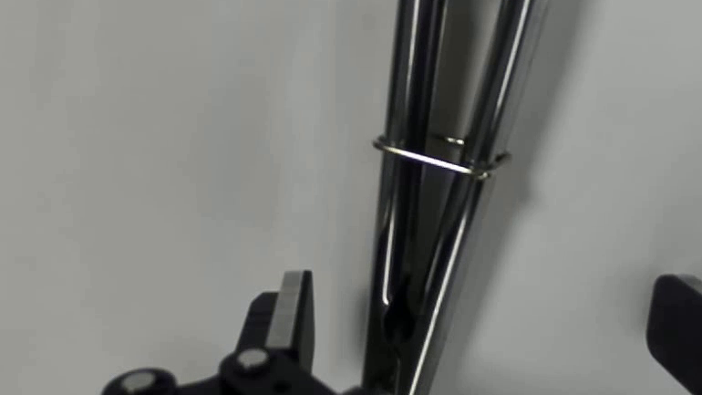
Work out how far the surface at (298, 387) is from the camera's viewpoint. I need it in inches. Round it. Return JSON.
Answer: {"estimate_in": 4}
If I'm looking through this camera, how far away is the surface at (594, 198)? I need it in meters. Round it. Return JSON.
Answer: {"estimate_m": 0.15}
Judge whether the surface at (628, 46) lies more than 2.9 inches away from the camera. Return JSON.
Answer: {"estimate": true}
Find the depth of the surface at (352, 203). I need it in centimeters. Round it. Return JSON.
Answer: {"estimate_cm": 17}
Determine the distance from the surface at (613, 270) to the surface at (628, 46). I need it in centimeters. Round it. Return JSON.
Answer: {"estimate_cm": 5}
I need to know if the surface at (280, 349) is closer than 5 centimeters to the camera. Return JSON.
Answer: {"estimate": false}
